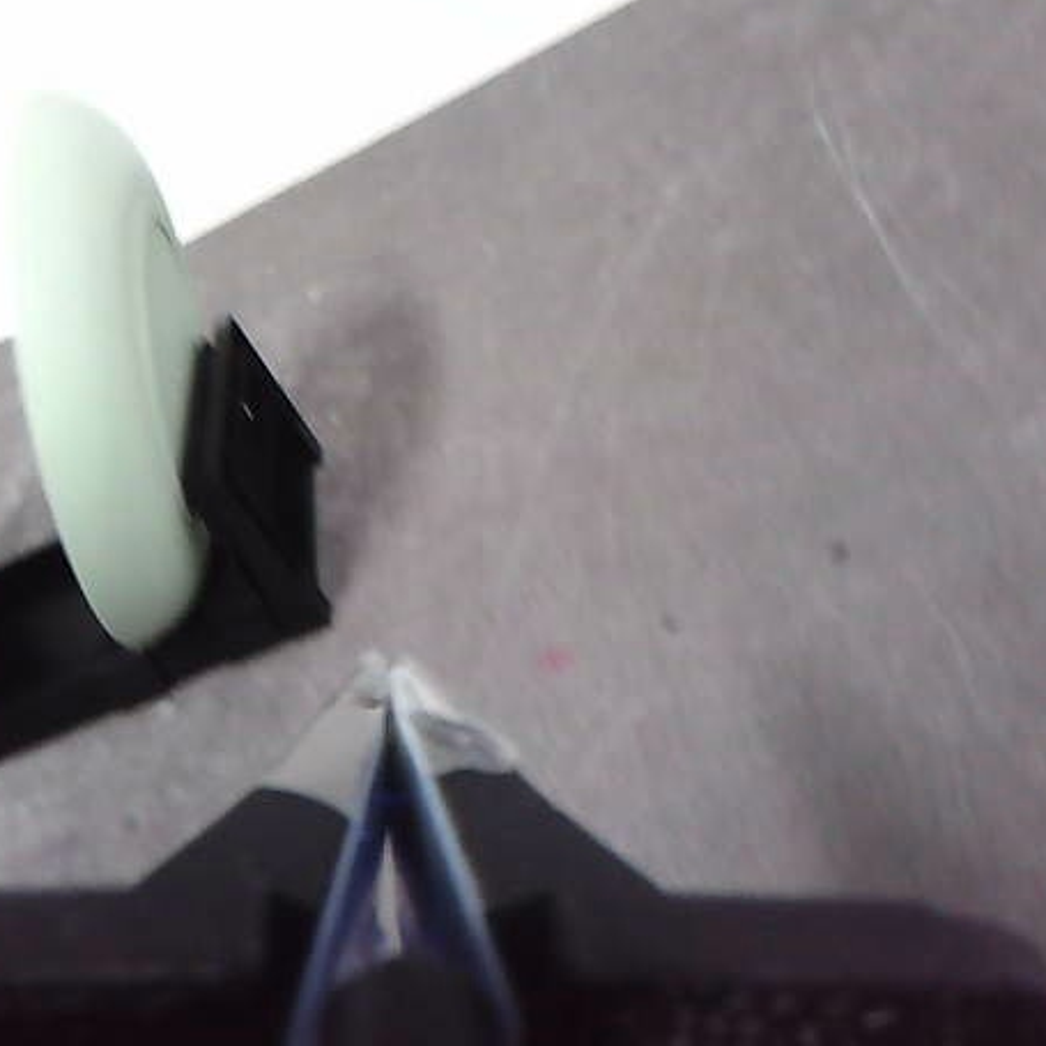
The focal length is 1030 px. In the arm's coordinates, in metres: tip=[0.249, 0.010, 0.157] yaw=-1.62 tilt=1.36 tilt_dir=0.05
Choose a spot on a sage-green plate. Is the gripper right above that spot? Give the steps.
Sage-green plate: at (104, 371)
Where the gripper would land: below the image
Error right in the image ~ -0.099 m
Error up in the image ~ 0.180 m
Image right, in the arm's axes = (cos(yaw), sin(yaw)) = (cos(-1.62), sin(-1.62)) = (-0.049, -0.999)
Image up, in the arm's axes = (-sin(yaw), cos(yaw)) = (0.999, -0.049)
Move = error right * image right + error up * image up = -0.099 * (-0.049, -0.999) + 0.180 * (0.999, -0.049) = (0.185, 0.090) m
Goal = tip + move = (0.249, 0.010) + (0.185, 0.090) = (0.434, 0.100) m
Length of the move = sqrt(0.185**2 + 0.090**2) = 0.206 m
Lined up (within 0.02 m)? 0.206 >= 0.02, so no
